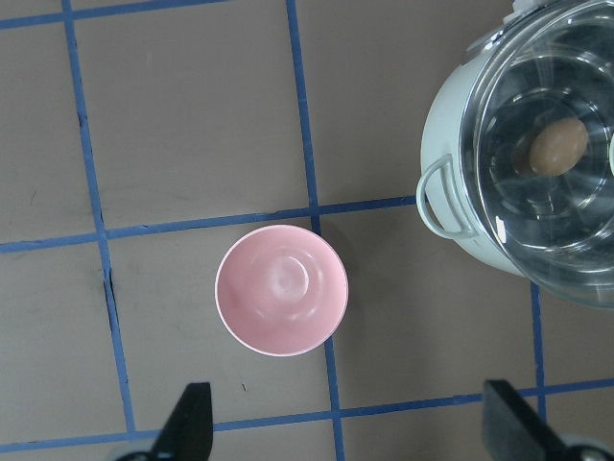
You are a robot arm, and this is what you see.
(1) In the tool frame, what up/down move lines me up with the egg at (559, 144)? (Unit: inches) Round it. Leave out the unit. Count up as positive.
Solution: 4
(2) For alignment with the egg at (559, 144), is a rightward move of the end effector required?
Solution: Yes.
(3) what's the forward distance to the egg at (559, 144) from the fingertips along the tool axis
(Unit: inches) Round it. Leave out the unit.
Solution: 10
